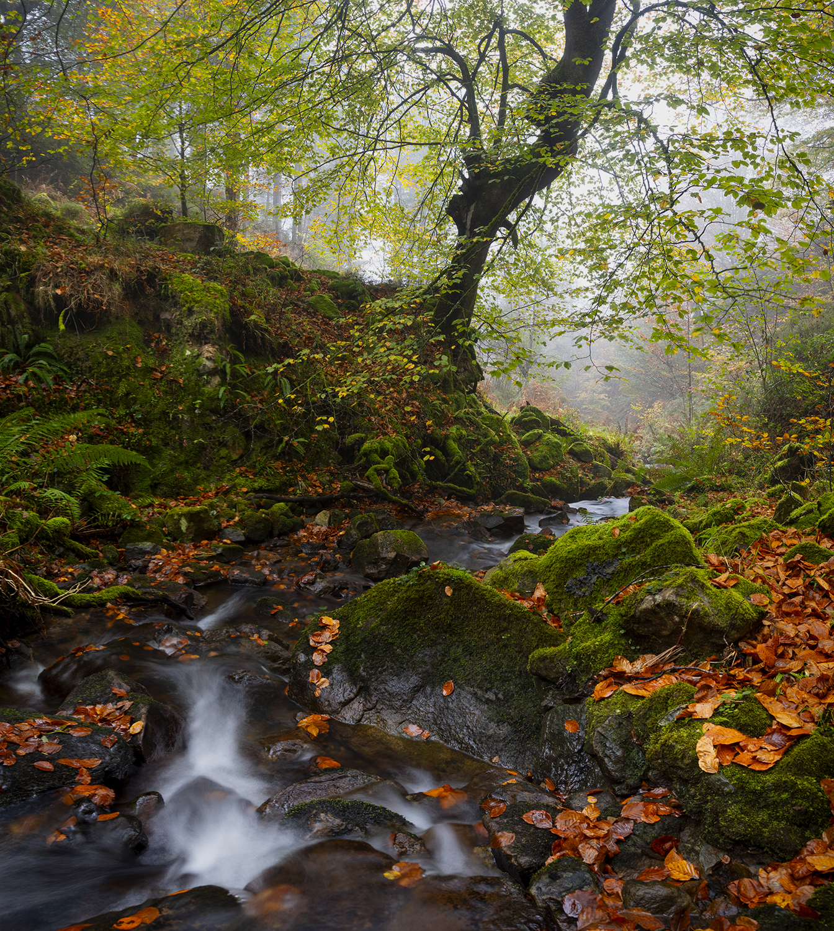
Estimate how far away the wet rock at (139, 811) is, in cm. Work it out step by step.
Edge pixels: (113, 805), (150, 833)
Actual size ≈ 29.5 cm
Size in the image = √((150 − 113)² + (833 − 805)²) = 46 px
Focal length ≈ 480 px
Distance = focal length × actual size ÷ size in the image = 480 × 29.5 ÷ 46 = 307.8 cm
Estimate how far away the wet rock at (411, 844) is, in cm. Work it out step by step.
Edge pixels: (390, 843), (423, 842)
Actual size ≈ 19.2 cm
Size in the image = √((423 − 390)² + (843 − 842)²) = 33 px
Distance = focal length × actual size ÷ size in the image = 480 × 19.2 ÷ 33 = 279.3 cm
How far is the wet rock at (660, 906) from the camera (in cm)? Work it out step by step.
Edge pixels: (622, 888), (689, 921)
Actual size ≈ 31.9 cm
Size in the image = √((689 − 622)² + (921 − 888)²) = 75 px
Distance = focal length × actual size ÷ size in the image = 480 × 31.9 ÷ 75 = 204.2 cm
